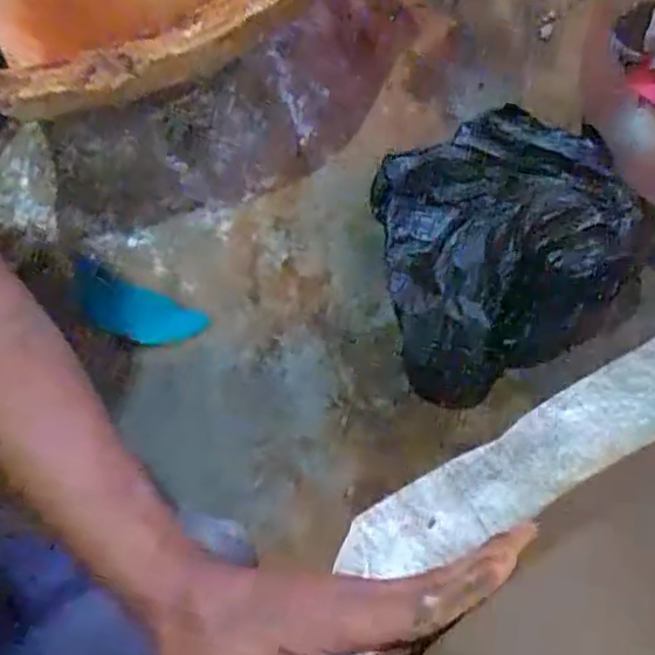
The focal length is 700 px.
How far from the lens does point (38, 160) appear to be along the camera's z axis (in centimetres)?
61.4

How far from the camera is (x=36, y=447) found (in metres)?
0.381

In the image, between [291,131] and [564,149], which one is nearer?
[564,149]

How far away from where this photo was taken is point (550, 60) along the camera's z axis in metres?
0.567

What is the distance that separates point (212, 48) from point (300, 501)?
1.225 feet

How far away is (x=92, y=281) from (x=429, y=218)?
27.7cm

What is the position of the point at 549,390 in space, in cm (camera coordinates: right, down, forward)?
(17.0, 4.8, 52.6)

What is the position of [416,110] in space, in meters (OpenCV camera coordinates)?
(0.076, -0.187, 0.581)

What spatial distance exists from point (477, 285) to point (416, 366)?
7.8cm

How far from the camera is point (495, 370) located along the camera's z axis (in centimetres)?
53.1

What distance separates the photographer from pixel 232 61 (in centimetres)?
59.0

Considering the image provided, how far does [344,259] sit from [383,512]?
19.3 centimetres

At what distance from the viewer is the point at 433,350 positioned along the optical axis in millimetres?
534

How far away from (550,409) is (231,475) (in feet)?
0.800

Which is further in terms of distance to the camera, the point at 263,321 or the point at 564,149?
the point at 263,321

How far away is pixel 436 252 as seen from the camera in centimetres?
53.0

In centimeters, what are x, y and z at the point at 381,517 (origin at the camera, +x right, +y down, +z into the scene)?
(4.2, 13.7, 53.0)

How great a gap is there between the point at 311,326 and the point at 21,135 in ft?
0.999

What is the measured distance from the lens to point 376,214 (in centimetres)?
55.5

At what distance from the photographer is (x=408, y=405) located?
542mm
